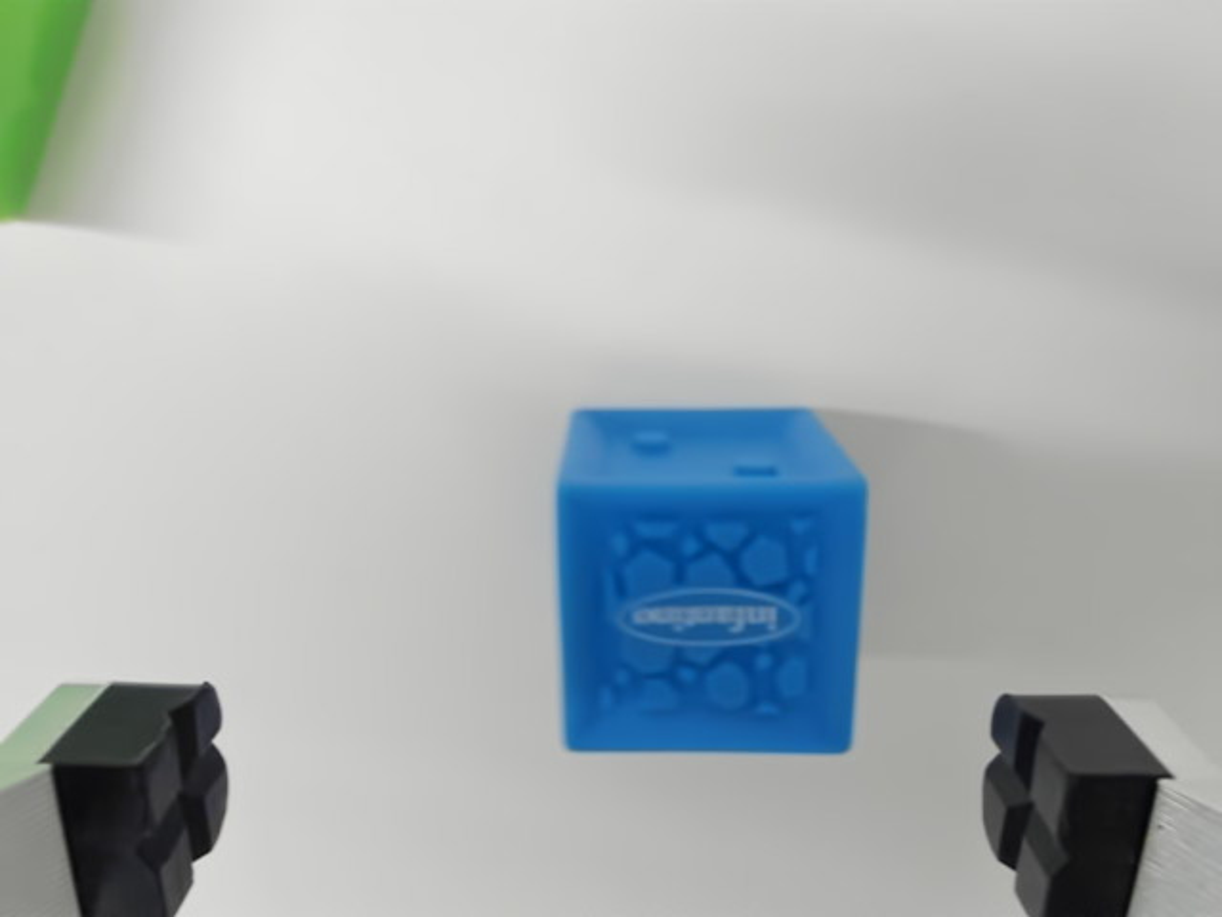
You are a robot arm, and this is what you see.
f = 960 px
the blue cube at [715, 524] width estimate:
0.053 m
